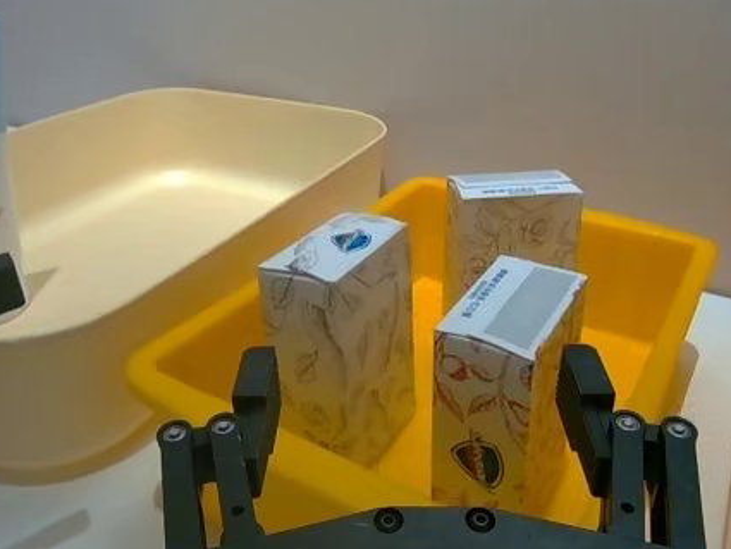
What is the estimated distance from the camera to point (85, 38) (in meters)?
0.656

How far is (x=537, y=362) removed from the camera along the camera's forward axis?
0.211 metres

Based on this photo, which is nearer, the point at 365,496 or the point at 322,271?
the point at 365,496

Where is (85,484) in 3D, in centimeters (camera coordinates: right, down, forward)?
(-12.2, 9.1, 30.0)

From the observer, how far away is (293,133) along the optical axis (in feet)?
1.800

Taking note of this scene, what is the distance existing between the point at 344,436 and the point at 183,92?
1.331ft

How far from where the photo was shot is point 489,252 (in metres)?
0.327

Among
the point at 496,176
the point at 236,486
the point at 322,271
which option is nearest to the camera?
the point at 236,486

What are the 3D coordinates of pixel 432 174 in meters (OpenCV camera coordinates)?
(0.052, -0.077, 0.515)

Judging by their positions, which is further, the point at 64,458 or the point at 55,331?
the point at 64,458

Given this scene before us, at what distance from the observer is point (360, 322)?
10.48 inches

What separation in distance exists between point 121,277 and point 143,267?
0.018 meters

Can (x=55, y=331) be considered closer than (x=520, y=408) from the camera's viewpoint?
No

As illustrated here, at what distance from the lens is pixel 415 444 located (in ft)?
1.052

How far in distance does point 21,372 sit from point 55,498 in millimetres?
63

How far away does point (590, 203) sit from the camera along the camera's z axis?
1.506 feet

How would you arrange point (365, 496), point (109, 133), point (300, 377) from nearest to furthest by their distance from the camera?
point (365, 496) → point (300, 377) → point (109, 133)

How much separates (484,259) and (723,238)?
196mm

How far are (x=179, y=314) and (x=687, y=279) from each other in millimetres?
235

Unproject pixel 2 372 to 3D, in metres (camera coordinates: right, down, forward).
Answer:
(-0.140, 0.038, 0.265)

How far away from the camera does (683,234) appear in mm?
351

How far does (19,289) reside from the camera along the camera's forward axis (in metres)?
0.216

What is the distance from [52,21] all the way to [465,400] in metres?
0.638
